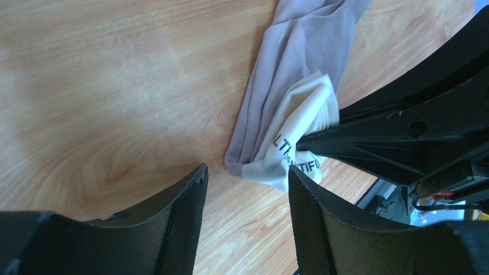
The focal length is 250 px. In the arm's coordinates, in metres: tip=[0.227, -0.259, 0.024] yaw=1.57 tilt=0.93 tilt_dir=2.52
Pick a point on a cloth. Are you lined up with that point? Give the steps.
Cloth: at (308, 36)
Going straight down, the gripper lands at: (246, 171)
Gap right in the image ≈ 0.064 m
Gap up in the image ≈ 0.089 m
Image right, in the arm's axes = (cos(yaw), sin(yaw)) = (cos(1.57), sin(1.57)) = (0.001, 1.000)
Image up, in the arm's axes = (-sin(yaw), cos(yaw)) = (-1.000, 0.001)
Move = gap right × image right + gap up × image up = 0.064 × (0.001, 1.000) + 0.089 × (-1.000, 0.001) = (-0.089, 0.064) m
Target = tip + move = (0.227, -0.259) + (-0.089, 0.064) = (0.138, -0.195) m
Distance to move = √((-0.089)² + 0.064²) = 0.110 m
Lined up (within 0.02 m)? 0.110 ≥ 0.02, so no
